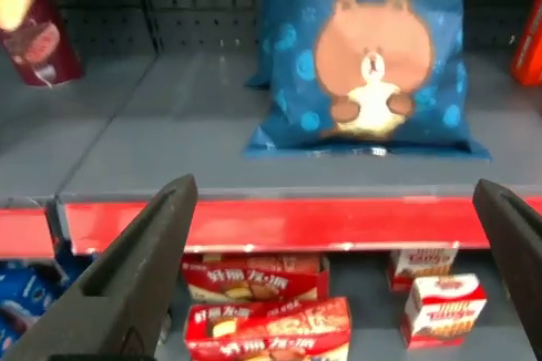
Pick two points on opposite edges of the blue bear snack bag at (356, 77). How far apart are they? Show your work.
Actual size ≈ 15.6 cm
Edge pixels: (272, 76), (465, 79)
Apparent size = √((465 − 272)² + (79 − 76)²) = 193 px
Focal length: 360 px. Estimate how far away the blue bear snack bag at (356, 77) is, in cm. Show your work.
Distance = focal length × actual size / apparent size = 360 × 15.6 / 193 = 29.1 cm
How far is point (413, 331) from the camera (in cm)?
57.2
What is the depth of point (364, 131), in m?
0.296
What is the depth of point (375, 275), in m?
0.704
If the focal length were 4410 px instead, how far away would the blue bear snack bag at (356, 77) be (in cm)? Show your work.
Distance = focal length × actual size / apparent size = 4410 × 15.6 / 193 = 356.5 cm
